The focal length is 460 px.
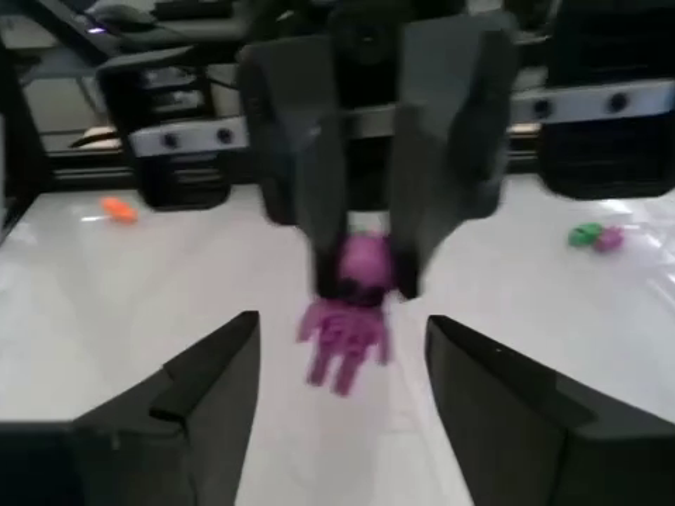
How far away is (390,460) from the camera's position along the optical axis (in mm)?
254

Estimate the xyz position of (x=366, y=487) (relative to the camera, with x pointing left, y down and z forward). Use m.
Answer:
(-0.015, 0.124, 0.241)

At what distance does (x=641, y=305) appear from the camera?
14.32 inches

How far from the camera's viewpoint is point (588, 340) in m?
0.334

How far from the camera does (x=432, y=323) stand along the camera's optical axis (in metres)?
0.103

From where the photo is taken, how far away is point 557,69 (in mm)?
145

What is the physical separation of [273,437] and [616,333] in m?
0.254

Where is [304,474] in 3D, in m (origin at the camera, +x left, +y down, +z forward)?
(0.018, 0.120, 0.245)

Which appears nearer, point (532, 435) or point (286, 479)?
point (532, 435)

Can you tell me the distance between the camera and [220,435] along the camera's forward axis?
0.072 metres

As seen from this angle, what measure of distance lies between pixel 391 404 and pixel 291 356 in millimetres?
74

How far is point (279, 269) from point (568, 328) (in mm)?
225

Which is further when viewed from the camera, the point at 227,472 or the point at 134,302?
the point at 134,302

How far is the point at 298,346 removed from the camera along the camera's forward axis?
31.9cm

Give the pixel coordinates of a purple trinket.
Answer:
(349, 312)

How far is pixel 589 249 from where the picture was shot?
0.419 metres

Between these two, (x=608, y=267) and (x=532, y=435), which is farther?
(x=608, y=267)
